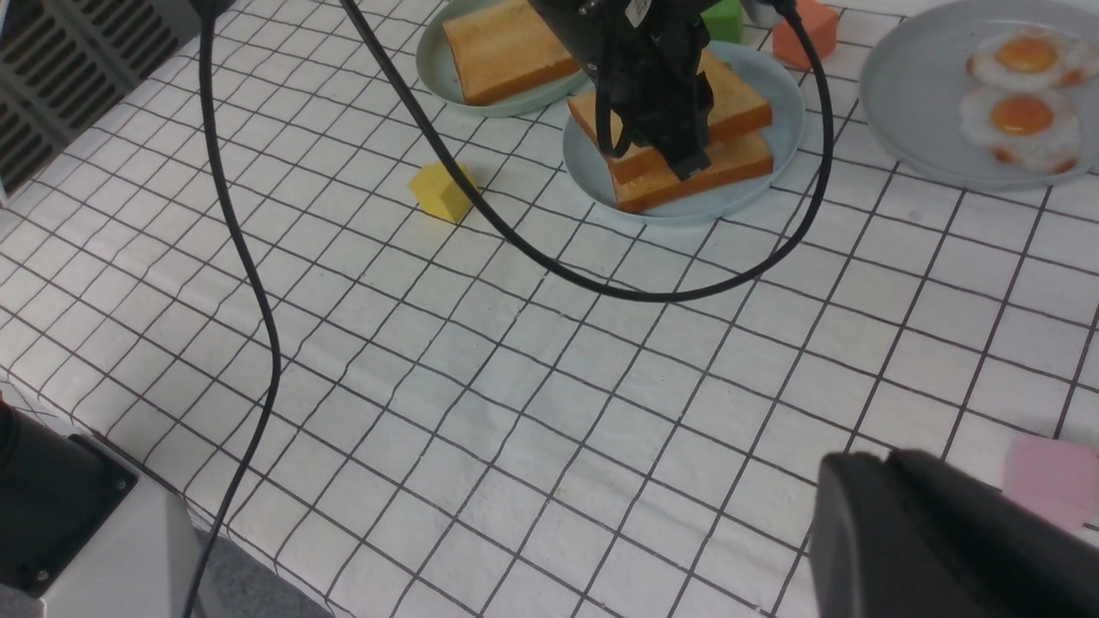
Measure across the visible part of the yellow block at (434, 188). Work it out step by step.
Actual size ≈ 5.1 cm
Opposite edges: (419, 170), (459, 220)
Apparent size = sqrt((459 - 419)^2 + (220 - 170)^2) = 64 px
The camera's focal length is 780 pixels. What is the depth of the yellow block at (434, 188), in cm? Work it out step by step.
Distance from the camera = focal length * actual size / apparent size = 780 * 5.1 / 64 = 62.2 cm
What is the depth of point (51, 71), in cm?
98.2
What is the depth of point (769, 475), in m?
0.462
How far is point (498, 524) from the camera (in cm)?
48.7
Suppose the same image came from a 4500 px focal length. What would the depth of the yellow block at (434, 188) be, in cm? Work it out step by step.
Distance from the camera = focal length * actual size / apparent size = 4500 * 5.1 / 64 = 358.6 cm
